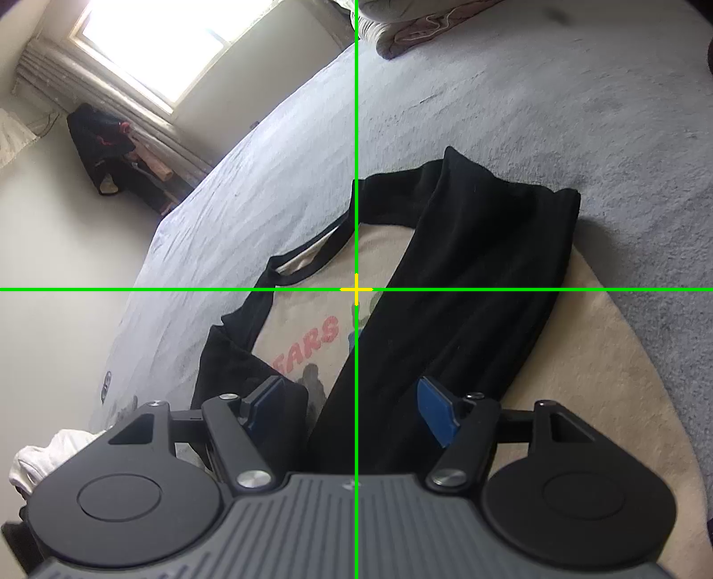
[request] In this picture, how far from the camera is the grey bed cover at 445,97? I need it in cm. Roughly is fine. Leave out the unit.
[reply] 36
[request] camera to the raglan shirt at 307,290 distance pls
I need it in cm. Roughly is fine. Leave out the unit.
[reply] 34
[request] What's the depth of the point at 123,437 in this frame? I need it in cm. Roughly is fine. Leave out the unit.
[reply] 6
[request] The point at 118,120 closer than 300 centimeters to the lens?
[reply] Yes.
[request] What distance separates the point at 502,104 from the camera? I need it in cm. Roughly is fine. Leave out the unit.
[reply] 28
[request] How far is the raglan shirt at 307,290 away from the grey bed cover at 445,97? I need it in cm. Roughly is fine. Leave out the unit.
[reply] 31
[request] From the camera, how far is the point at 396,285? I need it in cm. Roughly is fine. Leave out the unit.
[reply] 25
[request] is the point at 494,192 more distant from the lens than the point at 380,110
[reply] No.
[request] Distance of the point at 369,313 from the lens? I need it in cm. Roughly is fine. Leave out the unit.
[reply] 26
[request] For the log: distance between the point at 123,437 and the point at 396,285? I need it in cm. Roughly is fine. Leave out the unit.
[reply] 21
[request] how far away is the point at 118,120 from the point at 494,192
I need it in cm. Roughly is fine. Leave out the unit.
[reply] 265
